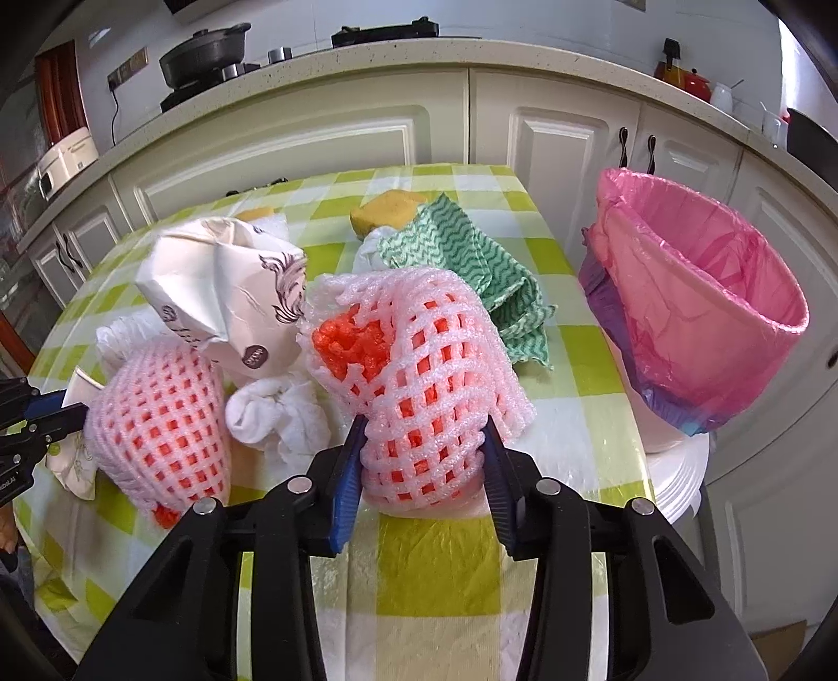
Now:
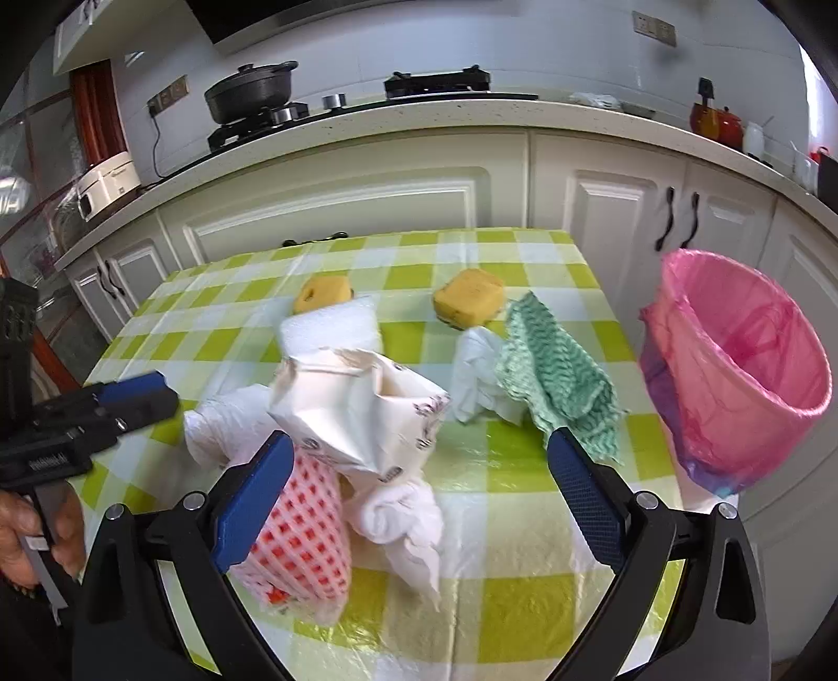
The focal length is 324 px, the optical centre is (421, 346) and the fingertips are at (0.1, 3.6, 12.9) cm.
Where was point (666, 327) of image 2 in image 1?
[604, 231]
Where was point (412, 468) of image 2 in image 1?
[282, 353]
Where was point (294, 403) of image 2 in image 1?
[153, 266]
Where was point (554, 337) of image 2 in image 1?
[469, 236]
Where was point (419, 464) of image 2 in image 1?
[299, 356]
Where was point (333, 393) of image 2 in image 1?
[194, 261]
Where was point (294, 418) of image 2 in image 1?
[152, 283]
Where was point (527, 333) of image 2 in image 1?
[439, 236]
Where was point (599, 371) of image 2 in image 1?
[520, 268]
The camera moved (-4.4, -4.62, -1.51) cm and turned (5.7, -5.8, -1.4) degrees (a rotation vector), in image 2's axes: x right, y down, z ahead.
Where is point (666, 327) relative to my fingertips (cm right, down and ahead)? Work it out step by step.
Same point in image 1: (604, 231)
Lens distortion: too large to triangulate
Estimated depth ≈ 20.8 cm
Right of the camera ≈ 20.1 cm
Down from the camera ≈ -1.6 cm
From the fingertips = (right, down, depth) − fingertips = (20.1, -1.6, 20.8) − (0.1, 3.6, 12.9) = (20.0, -5.2, 7.9) cm
Between the fingers? no
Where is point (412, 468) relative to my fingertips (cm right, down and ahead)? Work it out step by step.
Same point in image 1: (282, 353)
Lens distortion: too large to triangulate
Estimated depth ≈ 15.2 cm
Right of the camera ≈ -0.4 cm
Down from the camera ≈ 6.0 cm
From the fingertips = (right, down, depth) − fingertips = (-0.4, 6.0, 15.2) − (0.1, 3.6, 12.9) = (-0.5, 2.4, 2.3) cm
Between the fingers? no
